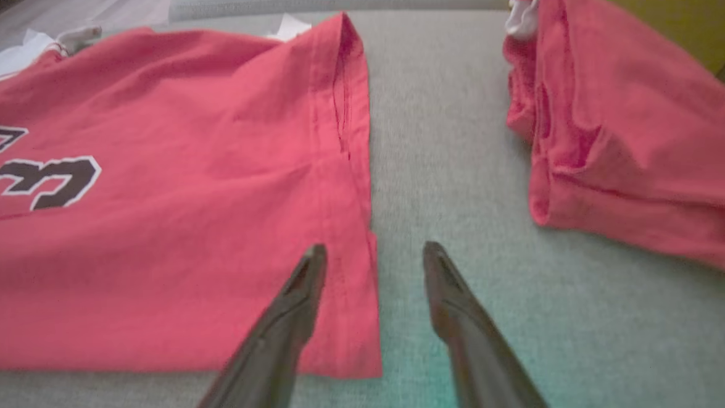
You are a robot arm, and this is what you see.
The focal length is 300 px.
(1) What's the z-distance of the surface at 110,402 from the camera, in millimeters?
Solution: 110 mm
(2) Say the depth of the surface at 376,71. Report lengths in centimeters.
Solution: 22.7 cm
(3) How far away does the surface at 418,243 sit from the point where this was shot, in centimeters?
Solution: 13.8 cm
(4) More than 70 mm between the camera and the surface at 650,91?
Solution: yes
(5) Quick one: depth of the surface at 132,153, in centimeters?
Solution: 17.8 cm
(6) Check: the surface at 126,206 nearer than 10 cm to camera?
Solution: no
